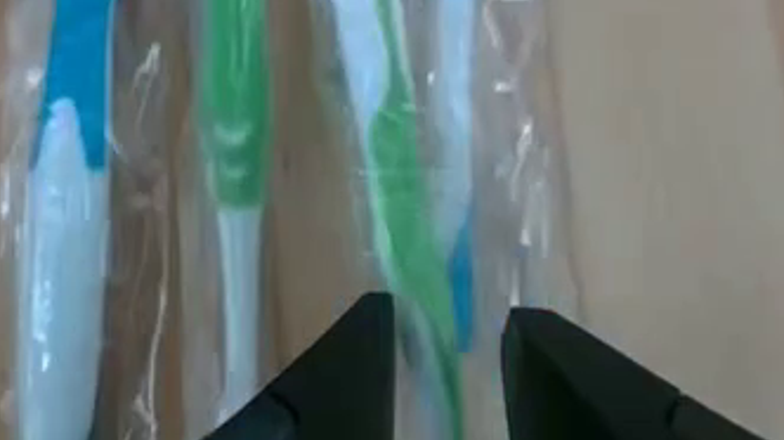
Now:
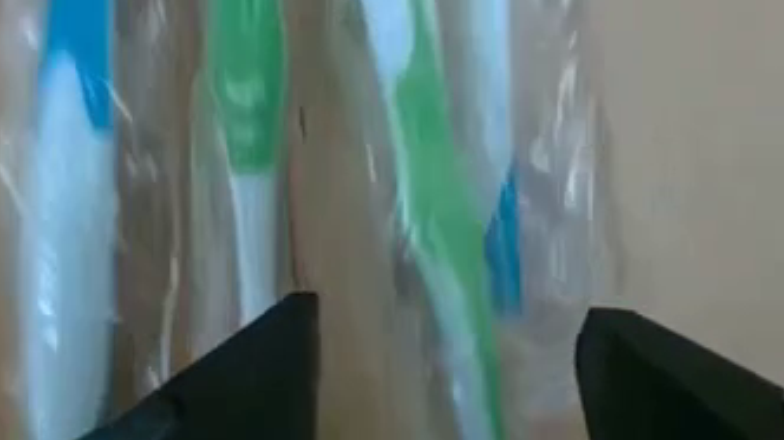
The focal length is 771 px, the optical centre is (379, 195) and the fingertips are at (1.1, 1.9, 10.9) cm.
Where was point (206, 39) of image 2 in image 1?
[197, 82]
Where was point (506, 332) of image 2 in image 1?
[466, 359]
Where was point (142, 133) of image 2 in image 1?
[135, 172]
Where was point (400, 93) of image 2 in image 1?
[376, 137]
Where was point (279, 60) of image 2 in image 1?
[266, 106]
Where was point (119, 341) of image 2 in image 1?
[107, 364]
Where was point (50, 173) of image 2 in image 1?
[48, 209]
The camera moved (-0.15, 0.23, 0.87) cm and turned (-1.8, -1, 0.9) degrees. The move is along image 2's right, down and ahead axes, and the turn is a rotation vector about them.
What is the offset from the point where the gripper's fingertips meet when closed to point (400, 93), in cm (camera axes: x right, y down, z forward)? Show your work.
Match in image 1: (376, 137)
Lens distortion: small
Corrected for the turn = (376, 137) rotated by (1.8, 1, -0.9) degrees = (388, 113)
Shift in y = 113 - 93 = 20 px
Pixels from centre = 113 - 195 = -82 px
Depth = (focal length * move down - pixels from centre * move ahead) / shift = (771 * 0.23 - (-82) * 0.87) / 20 = (177.33 - (-71.34)) / 20 = 248.67 / 20 = 12.4 cm
Right of the camera = (x - centre x) * depth / focal length = (400 - 379) * 12.4 / 771 = 0.3 cm
Down from the camera = (y - centre y) * depth / focal length = (93 - 195) * 12.4 / 771 = -1.6 cm
From the fingertips = (right, down, depth) - fingertips = (0.3, -1.6, 12.4) - (1.1, 1.9, 10.9) = (-0.8, -3.5, 1.5) cm
Is that point where the fingertips would close? no
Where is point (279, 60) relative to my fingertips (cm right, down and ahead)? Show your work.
Match in image 1: (266, 106)
Lens distortion: small
Corrected for the turn = (266, 106) rotated by (1.8, 1, -0.9) degrees = (278, 83)
Shift in y = 83 - 60 = 23 px
Pixels from centre = 83 - 195 = -112 px
Depth = (focal length * move down - pixels from centre * move ahead) / shift = (771 * 0.23 - (-112) * 0.87) / 23 = (177.33 - (-97.44)) / 23 = 274.77 / 23 = 11.9 cm
Right of the camera = (x - centre x) * depth / focal length = (279 - 379) * 11.9 / 771 = -1.5 cm
Down from the camera = (y - centre y) * depth / focal length = (60 - 195) * 11.9 / 771 = -2.1 cm
From the fingertips = (right, down, depth) - fingertips = (-1.5, -2.1, 11.9) - (1.1, 1.9, 10.9) = (-2.6, -4.0, 1.0) cm
Is that point where the fingertips would close? no
